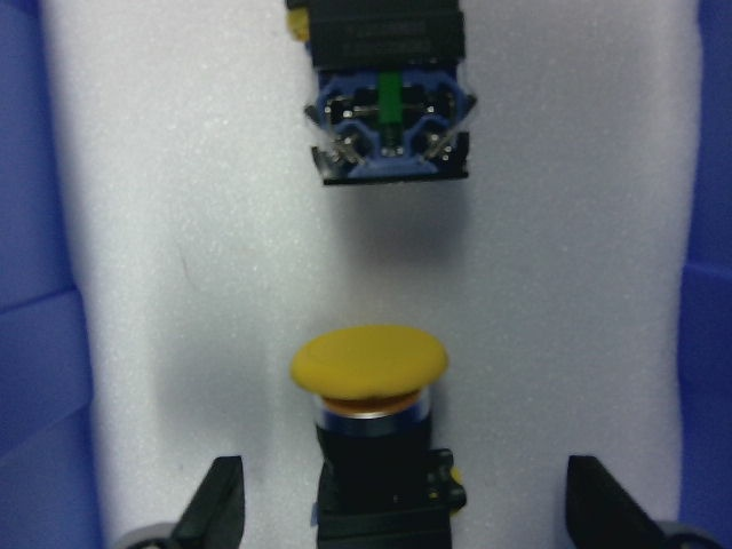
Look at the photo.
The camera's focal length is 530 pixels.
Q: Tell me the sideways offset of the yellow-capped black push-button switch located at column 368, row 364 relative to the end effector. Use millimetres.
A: 12 mm to the left
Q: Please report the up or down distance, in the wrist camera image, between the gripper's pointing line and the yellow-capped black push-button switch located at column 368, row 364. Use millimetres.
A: 39 mm up
